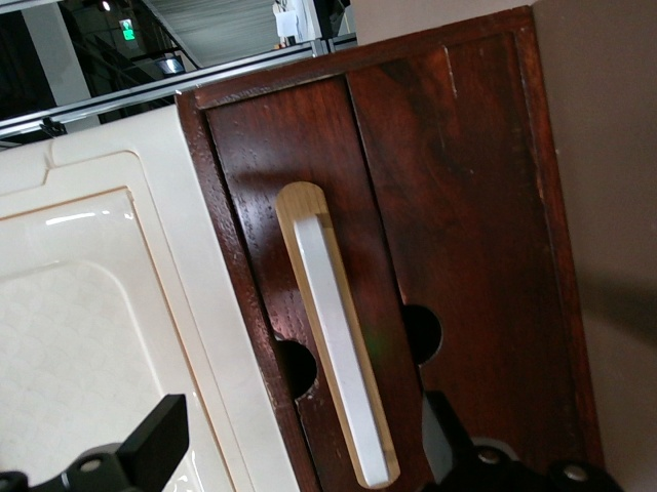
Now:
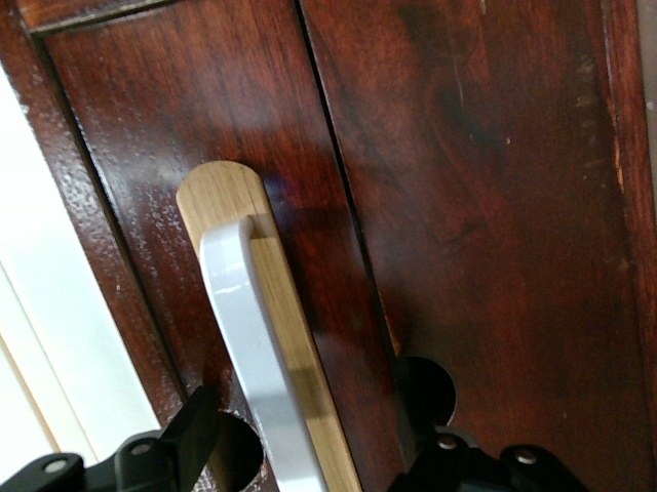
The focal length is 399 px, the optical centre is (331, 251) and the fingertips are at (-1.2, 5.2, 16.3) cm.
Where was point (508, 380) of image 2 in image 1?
[475, 324]
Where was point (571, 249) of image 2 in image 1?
[513, 238]
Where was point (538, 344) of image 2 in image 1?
[494, 300]
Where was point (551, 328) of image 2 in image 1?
[502, 289]
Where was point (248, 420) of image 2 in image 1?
[306, 346]
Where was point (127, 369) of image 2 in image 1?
[235, 309]
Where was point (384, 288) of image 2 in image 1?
[396, 260]
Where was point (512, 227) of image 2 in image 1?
[475, 224]
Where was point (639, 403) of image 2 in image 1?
[561, 342]
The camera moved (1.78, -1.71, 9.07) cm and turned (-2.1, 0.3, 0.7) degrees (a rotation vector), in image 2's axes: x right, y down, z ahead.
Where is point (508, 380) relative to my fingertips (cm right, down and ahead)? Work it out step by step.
In image 1: (475, 324)
Lens distortion: small
Corrected for the turn = (475, 324) rotated by (2.1, -0.3, -0.7) degrees = (473, 307)
Shift in y = 307 - 380 = -73 px
Pixels from centre = 307 - 251 = 56 px
Depth = (focal length * move down - pixels from centre * move ahead) / shift = (399 * (-1.71) - 56 * 9.07) / (-73) = (-682.29 - 507.92) / (-73) = -1190.21 / (-73) = 16.3 cm
Right of the camera = (x - centre x) * depth / focal length = (508 - 331) * 16.3 / 399 = 7.2 cm
Down from the camera = (y - centre y) * depth / focal length = (380 - 251) * 16.3 / 399 = 5.3 cm
From the fingertips = (right, down, depth) - fingertips = (7.2, 5.3, 16.3) - (-1.2, 5.2, 16.3) = (8.4, 0.1, 0.0) cm
If I closed now, would that point be between the fingertips? no
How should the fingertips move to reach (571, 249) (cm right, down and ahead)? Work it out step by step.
In image 1: (513, 238)
Lens distortion: small
Corrected for the turn = (513, 238) rotated by (2.1, -0.3, -0.7) degrees = (511, 221)
Shift in x = 511 - 571 = -60 px
Pixels from centre = 511 - 331 = 180 px
Depth = (focal length * move right - pixels from centre * move ahead) / shift = (399 * 1.78 - 180 * 9.07) / (-60) = (710.22 - 1632.6) / (-60) = -922.38 / (-60) = 15.4 cm
Right of the camera = (x - centre x) * depth / focal length = (571 - 331) * 15.4 / 399 = 9.3 cm
Down from the camera = (y - centre y) * depth / focal length = (249 - 251) * 15.4 / 399 = -0.1 cm
From the fingertips = (right, down, depth) - fingertips = (9.3, -0.1, 15.4) - (-1.2, 5.2, 16.3) = (10.5, -5.3, -0.9) cm
If I closed now, would that point be between the fingertips? no
